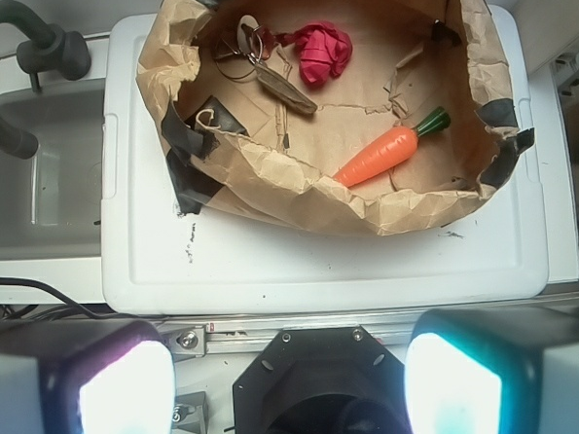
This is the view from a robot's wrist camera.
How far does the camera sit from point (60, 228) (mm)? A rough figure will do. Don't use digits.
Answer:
Three hundred twenty millimetres
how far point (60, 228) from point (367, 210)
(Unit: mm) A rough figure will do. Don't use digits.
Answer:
Three hundred fourteen millimetres
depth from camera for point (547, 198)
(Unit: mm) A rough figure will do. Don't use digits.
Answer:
Two hundred ninety-seven millimetres
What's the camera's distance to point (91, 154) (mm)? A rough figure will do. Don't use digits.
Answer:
Three hundred twenty-one millimetres
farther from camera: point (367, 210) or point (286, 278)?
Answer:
Point (286, 278)
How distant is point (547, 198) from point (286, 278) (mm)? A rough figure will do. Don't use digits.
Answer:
Two hundred sixty-one millimetres
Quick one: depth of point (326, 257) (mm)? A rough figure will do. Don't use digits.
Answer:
Two hundred eighty-nine millimetres
